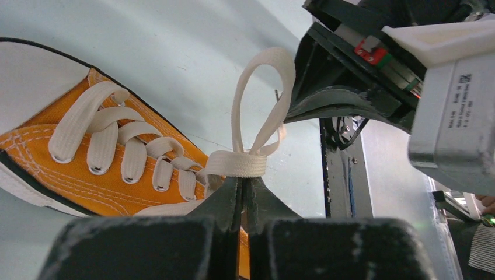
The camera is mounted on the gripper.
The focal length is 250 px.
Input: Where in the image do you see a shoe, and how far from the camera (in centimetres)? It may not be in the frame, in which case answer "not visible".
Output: [35, 157], 11.3 centimeters
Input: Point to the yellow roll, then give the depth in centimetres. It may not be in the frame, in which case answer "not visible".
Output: not visible
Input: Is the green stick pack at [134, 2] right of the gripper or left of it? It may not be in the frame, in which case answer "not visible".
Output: not visible
